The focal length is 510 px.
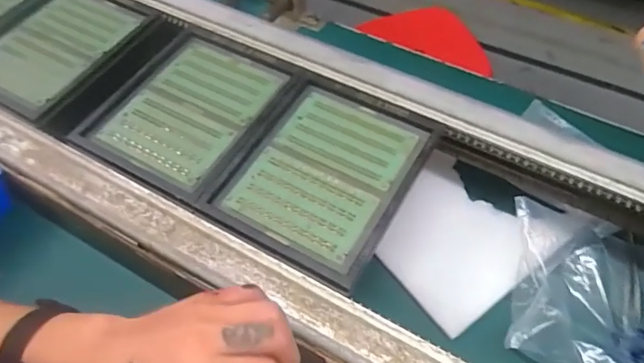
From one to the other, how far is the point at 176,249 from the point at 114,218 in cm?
7.6

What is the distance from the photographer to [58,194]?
522mm

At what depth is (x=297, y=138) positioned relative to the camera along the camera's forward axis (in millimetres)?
567

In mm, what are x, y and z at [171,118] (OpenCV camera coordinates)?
(-171, -72, 581)

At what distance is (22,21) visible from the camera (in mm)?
671

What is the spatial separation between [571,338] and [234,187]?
1.244 ft

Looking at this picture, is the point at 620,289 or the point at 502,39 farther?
the point at 502,39

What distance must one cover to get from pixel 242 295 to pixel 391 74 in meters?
0.343

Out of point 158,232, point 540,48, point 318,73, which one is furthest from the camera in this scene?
point 540,48

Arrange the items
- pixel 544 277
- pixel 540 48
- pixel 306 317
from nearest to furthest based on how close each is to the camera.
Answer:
pixel 306 317 < pixel 544 277 < pixel 540 48

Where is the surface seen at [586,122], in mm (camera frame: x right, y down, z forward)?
(367, -81, 707)

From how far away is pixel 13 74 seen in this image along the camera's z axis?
618 mm

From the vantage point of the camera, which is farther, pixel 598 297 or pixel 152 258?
pixel 598 297

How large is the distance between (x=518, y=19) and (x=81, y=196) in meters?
1.561

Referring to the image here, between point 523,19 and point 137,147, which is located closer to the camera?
point 137,147

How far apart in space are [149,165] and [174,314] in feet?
0.806

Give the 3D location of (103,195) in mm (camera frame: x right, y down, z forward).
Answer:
(-220, 14, 511)

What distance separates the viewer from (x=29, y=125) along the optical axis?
571 mm

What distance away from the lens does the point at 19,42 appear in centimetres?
65.1

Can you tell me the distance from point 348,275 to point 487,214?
0.764 ft

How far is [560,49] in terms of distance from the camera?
1.638 meters

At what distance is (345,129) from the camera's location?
57.1cm

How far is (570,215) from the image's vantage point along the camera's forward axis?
1.949ft
